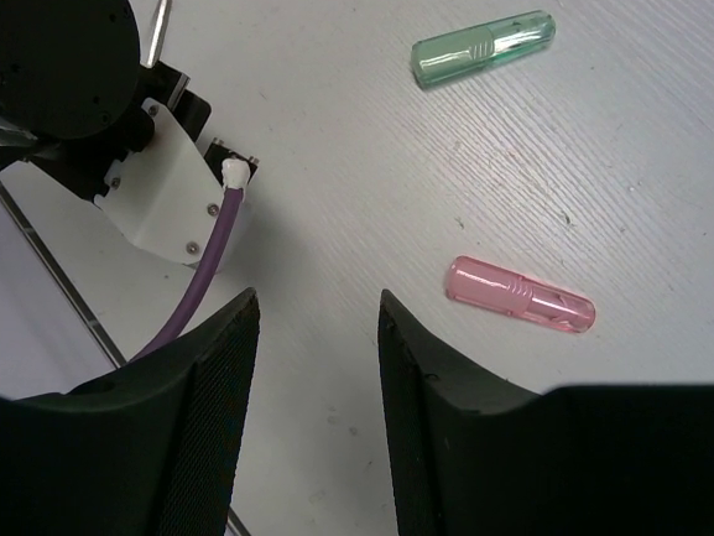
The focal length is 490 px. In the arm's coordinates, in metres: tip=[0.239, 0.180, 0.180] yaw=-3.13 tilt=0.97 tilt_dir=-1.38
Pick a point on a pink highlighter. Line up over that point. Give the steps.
Pink highlighter: at (477, 282)
Spot straight below the gripper: (394, 288)
Error right in the picture: about 0.051 m
Error up in the picture: about 0.004 m
Picture right, in the arm's axes = (cos(yaw), sin(yaw)) = (cos(-3.13), sin(-3.13)) = (-1.000, -0.012)
Picture up, in the arm's axes = (-sin(yaw), cos(yaw)) = (0.012, -1.000)
Move = error right * picture right + error up * picture up = 0.051 * (-1.000, -0.012) + 0.004 * (0.012, -1.000) = (-0.051, -0.005) m
Target = tip + move = (0.239, 0.180) + (-0.051, -0.005) = (0.188, 0.175) m
Distance to move = sqrt((-0.051)^2 + (-0.005)^2) = 0.051 m
Lined up to begin with (within 0.02 m)? 0.051 >= 0.02, so no
